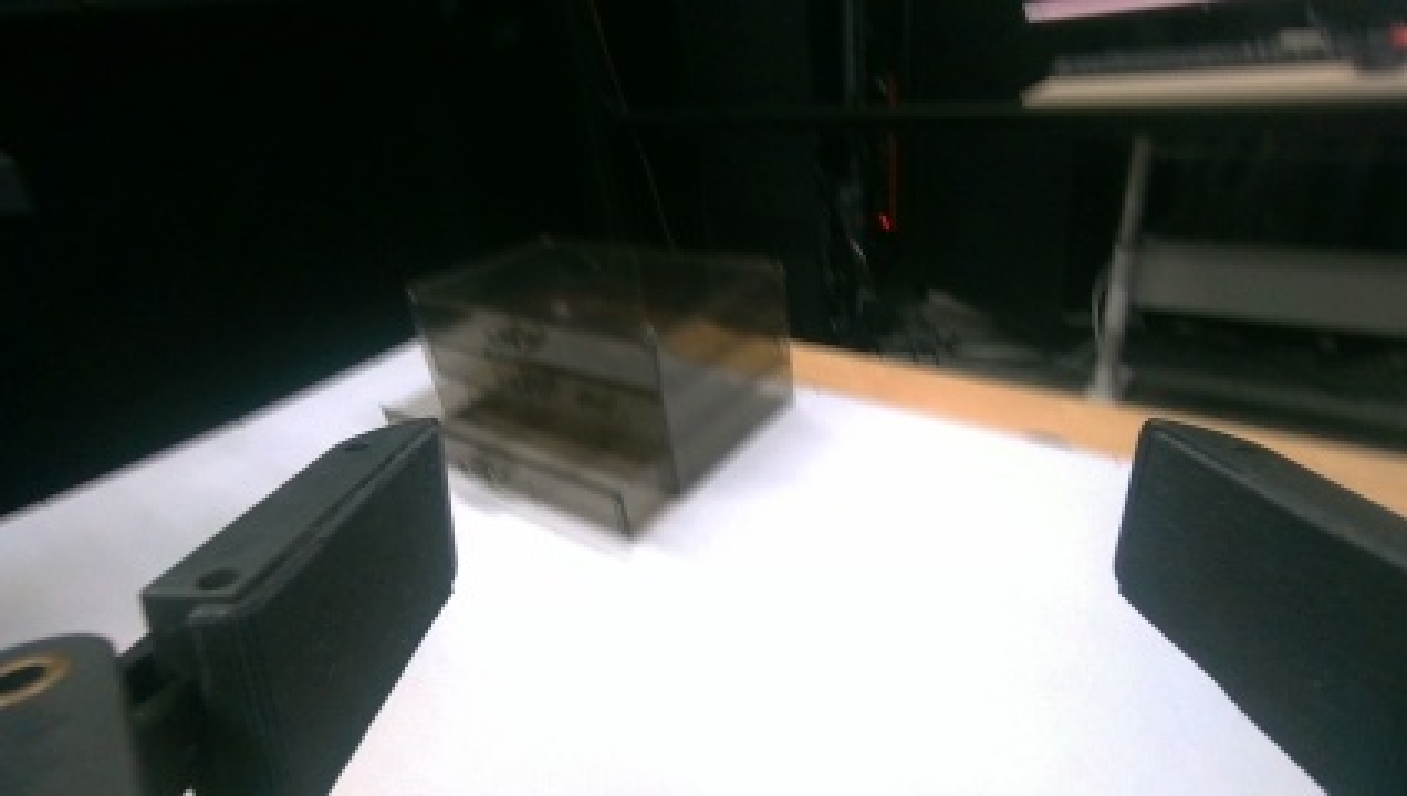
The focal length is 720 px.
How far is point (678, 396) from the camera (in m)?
0.407
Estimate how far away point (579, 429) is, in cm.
47.4
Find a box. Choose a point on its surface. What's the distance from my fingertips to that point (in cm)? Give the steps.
Where the fingertips would meet: pixel (759, 439), depth ~ 11.2 cm
Box: pixel (605, 373), depth ~ 41.9 cm
Forward = object depth - fingertip depth = 41.9 - 11.2 = 30.7 cm
Right of the fingertips ~ -6.5 cm
Down from the fingertips ~ -2.1 cm
Total distance = sqrt(forward**2 + right**2 + down**2) = sqrt(30.7**2 + (-6.5)**2 + (-2.1)**2) = 31.5 cm
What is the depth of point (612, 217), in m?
1.476
